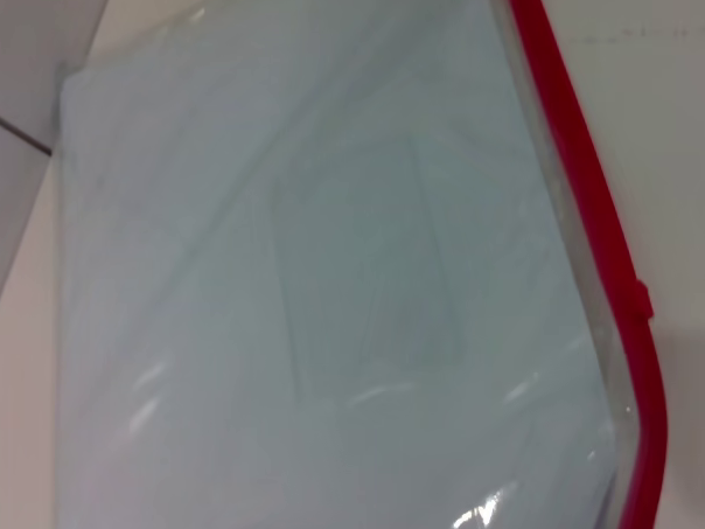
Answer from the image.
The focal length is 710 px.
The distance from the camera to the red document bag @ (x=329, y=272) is 0.266 m.
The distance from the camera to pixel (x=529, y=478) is 0.213 m.
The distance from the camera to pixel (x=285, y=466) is 0.248 m.
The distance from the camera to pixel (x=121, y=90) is 0.352 m.
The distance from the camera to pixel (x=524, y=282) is 0.234 m.
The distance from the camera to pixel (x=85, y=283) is 0.319 m.
